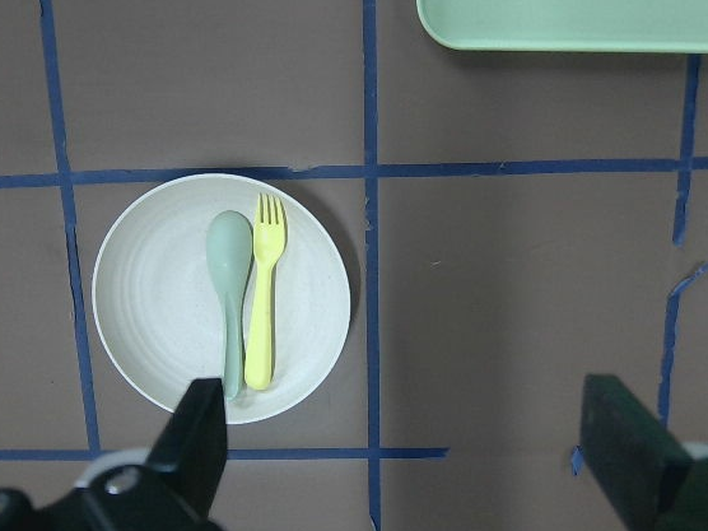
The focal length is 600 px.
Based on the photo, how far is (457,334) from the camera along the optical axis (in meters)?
0.483

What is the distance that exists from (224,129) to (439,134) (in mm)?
164

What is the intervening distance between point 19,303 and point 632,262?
49.3 cm

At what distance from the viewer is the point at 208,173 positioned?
0.463 m

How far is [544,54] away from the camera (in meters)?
0.434

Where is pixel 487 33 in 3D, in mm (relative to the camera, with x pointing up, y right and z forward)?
(169, 97, 430)

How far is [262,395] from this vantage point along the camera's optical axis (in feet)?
1.602

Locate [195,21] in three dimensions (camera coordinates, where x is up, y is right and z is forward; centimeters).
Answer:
(18.1, -11.7, 43.6)

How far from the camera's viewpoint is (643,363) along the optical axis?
0.484 m

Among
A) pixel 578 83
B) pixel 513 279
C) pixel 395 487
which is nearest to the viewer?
pixel 578 83

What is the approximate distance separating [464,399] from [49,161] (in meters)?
0.381

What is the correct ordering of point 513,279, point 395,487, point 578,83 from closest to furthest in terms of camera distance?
point 578,83, point 513,279, point 395,487

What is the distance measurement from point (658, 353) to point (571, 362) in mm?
71

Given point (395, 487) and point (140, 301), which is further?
point (395, 487)

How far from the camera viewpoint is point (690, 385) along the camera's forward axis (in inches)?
19.16

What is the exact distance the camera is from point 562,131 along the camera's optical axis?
446 mm

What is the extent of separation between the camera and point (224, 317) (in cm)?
47.9

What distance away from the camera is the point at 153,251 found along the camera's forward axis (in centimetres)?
47.1

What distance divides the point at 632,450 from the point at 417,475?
417mm

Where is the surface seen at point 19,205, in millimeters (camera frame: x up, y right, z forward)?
(47, -264, 470)

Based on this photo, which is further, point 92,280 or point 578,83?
point 92,280

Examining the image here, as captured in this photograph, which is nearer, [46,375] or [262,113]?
[262,113]

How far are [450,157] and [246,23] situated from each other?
18.1 cm
